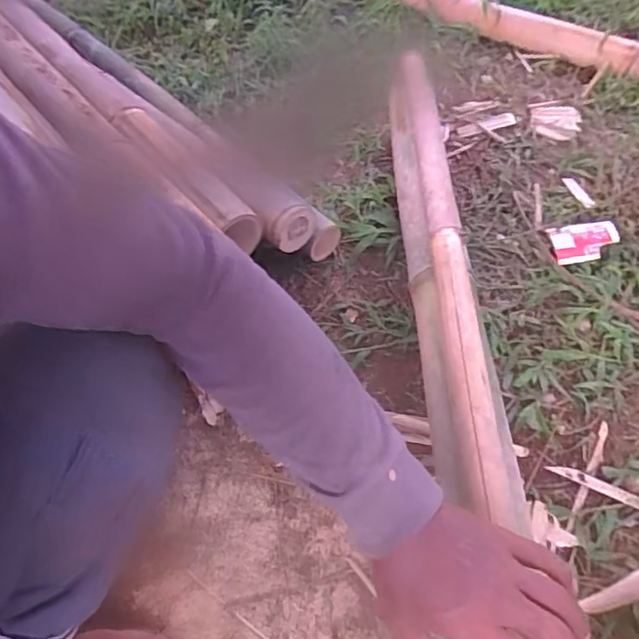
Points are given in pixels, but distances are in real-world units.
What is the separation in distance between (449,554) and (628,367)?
48.7 centimetres

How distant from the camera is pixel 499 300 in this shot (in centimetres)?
80.8

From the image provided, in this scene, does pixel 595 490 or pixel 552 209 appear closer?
pixel 595 490

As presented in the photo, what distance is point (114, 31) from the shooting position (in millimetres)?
1276

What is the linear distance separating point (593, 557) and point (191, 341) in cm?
53.1

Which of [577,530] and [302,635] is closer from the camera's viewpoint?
[302,635]

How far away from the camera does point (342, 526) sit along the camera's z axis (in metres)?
0.63

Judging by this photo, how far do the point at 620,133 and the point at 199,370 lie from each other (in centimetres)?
98.1

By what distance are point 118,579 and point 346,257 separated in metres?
0.53

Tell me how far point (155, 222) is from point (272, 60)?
971 millimetres

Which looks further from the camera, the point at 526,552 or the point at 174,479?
the point at 174,479

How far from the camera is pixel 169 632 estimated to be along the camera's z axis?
22.43 inches

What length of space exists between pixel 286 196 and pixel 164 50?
28.60 inches

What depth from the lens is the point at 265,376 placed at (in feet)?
1.14

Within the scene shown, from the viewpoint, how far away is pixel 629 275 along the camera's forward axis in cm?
80.4

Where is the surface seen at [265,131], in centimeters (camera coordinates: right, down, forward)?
(-10.3, -36.0, 103.6)

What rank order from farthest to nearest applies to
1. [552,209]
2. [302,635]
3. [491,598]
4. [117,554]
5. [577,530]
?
[552,209]
[577,530]
[302,635]
[117,554]
[491,598]

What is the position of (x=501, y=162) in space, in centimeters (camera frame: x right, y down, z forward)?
(32.3, -27.8, 97.3)

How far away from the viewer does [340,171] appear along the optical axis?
3.163ft

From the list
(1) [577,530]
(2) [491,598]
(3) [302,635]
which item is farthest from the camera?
(1) [577,530]

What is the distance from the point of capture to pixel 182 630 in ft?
1.87

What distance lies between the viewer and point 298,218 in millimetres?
738

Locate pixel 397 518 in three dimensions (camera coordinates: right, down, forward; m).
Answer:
(0.054, 0.138, 0.372)
